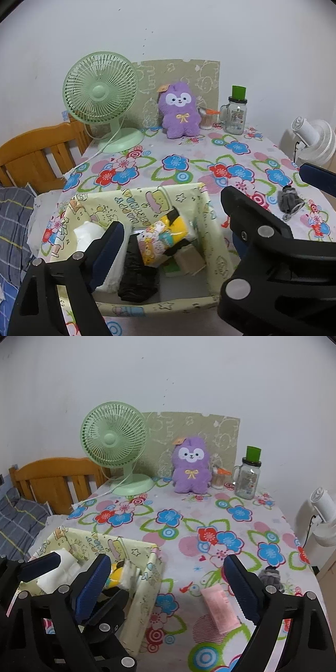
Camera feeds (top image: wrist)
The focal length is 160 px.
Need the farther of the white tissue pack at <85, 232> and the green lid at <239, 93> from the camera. The green lid.
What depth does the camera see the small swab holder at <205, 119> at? 58.7 cm.
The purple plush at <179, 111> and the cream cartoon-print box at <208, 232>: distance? 44.8 cm.
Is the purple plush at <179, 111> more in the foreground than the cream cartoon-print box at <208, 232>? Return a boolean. False
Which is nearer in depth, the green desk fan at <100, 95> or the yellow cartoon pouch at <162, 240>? The yellow cartoon pouch.
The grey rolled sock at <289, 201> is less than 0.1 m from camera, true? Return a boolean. False
